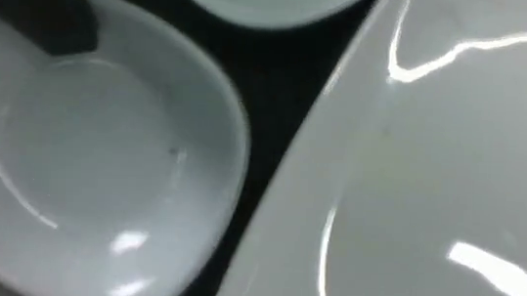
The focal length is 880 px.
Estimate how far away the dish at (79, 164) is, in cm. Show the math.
True span ~ 13.0 cm
Edge pixels: (5, 283), (150, 15)
Apparent span = sqrt((150 - 5)**2 + (283 - 15)**2) = 305 px
Depth = focal length * true span / apparent span = 880 * 13.0 / 305 = 37.5 cm
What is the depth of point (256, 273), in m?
0.36
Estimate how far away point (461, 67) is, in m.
0.38
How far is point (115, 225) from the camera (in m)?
0.39
